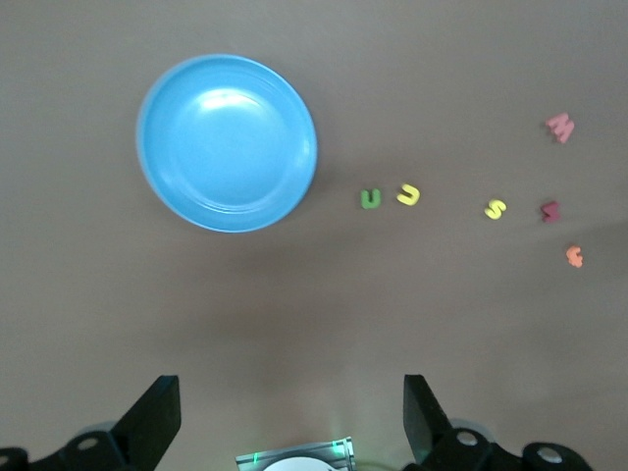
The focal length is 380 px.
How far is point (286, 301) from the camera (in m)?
0.525
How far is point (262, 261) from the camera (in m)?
0.502
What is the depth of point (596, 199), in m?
0.513
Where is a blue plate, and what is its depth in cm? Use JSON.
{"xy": [226, 143], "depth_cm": 44.5}
